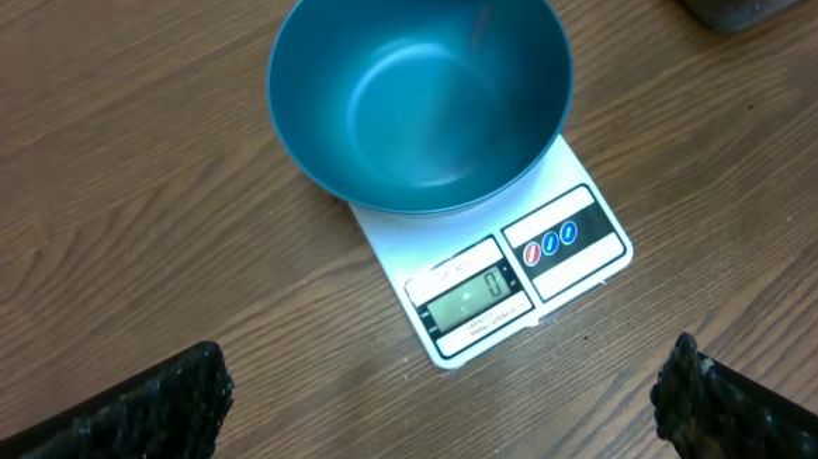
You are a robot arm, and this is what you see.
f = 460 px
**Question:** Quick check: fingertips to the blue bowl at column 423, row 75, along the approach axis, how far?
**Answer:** Approx. 25.4 cm

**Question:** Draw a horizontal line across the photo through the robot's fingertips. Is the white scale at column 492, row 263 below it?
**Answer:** No

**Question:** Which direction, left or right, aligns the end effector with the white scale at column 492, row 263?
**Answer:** Right

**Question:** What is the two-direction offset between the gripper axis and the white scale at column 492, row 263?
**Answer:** 2.7 cm right; 9.2 cm down

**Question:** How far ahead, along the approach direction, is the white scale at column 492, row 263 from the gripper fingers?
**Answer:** Approx. 18.2 cm

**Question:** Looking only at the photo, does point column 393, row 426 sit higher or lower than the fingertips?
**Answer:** Lower

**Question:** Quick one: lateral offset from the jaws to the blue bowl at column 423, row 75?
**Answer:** 1.9 cm left

